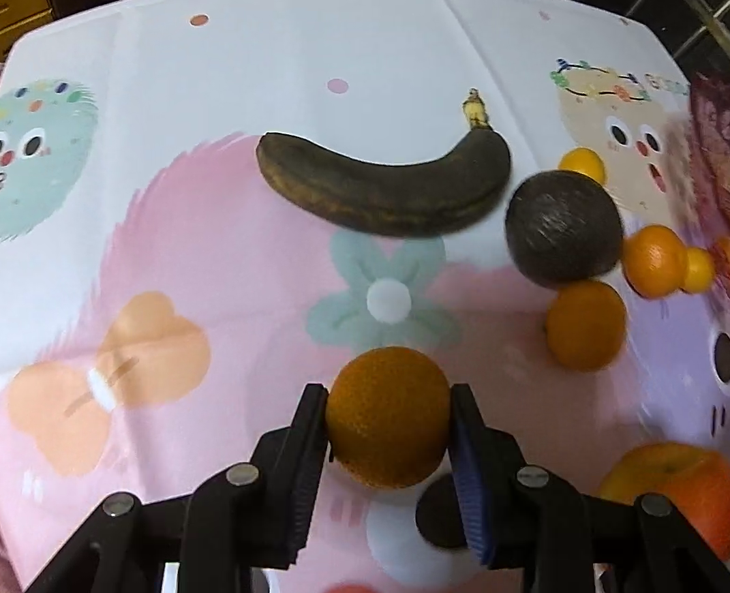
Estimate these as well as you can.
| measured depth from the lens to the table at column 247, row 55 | 220 millimetres |
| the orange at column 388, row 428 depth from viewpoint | 97 millimetres |
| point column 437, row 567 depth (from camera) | 165 millimetres |
